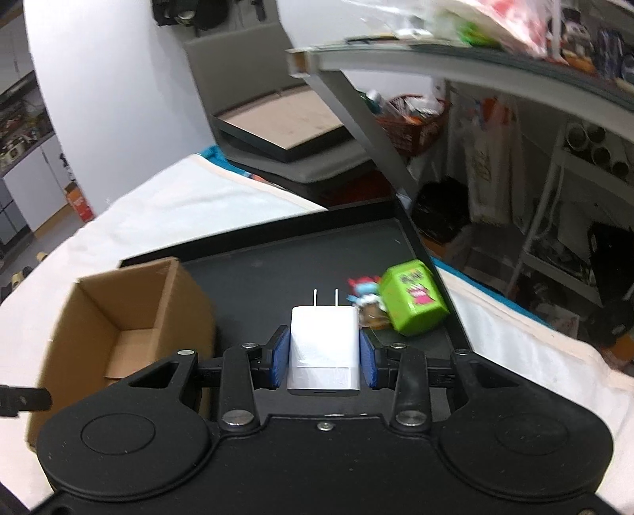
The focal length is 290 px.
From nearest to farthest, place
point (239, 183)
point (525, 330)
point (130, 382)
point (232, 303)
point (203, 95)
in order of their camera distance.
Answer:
point (130, 382) < point (525, 330) < point (232, 303) < point (239, 183) < point (203, 95)

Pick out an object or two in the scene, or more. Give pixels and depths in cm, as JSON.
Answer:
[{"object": "cube", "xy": [412, 303], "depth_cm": 23.9}, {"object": "white charger", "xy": [324, 349], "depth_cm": 12.6}]

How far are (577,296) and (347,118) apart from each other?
647 mm

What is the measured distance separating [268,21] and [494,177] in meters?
1.001

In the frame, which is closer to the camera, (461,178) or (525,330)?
(525,330)

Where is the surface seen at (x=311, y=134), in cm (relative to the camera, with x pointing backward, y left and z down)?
(-67.4, 3.7, -31.4)

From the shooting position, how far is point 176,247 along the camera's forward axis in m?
0.367

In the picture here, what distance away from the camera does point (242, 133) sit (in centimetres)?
65.2

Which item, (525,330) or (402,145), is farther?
(402,145)

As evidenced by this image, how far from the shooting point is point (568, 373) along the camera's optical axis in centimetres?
18.9

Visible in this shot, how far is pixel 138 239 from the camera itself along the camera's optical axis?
1.543 feet

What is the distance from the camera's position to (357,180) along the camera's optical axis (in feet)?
2.329

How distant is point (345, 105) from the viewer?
0.400 metres

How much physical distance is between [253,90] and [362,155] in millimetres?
475

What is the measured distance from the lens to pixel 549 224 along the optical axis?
0.459m

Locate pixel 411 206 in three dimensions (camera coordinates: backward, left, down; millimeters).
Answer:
(-704, -211, -142)

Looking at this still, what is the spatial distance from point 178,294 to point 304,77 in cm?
32.3

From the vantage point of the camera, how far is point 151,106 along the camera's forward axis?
4.077 ft
